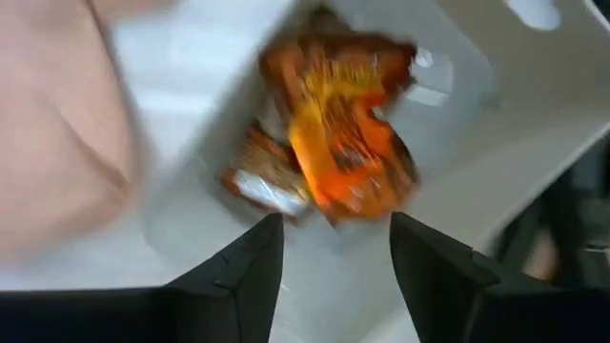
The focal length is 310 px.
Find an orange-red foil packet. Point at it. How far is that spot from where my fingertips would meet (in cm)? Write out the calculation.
Where the fingertips would meet: at (340, 226), depth ≈ 10.9 cm
Orange-red foil packet: at (337, 75), depth ≈ 15.5 cm
Ahead = object depth − fingertip depth = 15.5 − 10.9 = 4.6 cm
Right of the fingertips ≈ 0.3 cm
Down from the fingertips ≈ -6.7 cm
Total distance = √(ahead² + right² + down²) = √(4.6² + 0.3² + (-6.7)²) = 8.1 cm
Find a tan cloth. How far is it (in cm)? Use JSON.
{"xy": [69, 166], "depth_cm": 20.0}
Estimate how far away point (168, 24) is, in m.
0.188
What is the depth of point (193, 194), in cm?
22.4
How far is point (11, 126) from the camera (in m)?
0.188
